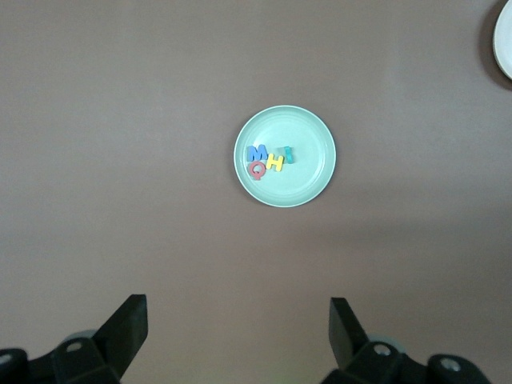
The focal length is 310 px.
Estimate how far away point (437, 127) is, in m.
0.62
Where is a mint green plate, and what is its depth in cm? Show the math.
Position in the image: (280, 127)
Edges: (234, 156), (335, 156)
Span in pixels = 335 − 234 = 101 px
Physical span ≈ 20.1 cm
Distance = focal length × physical span ÷ span in pixels = 310 × 20.1 ÷ 101 = 61.7 cm
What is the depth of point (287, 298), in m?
0.68
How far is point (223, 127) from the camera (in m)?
0.63
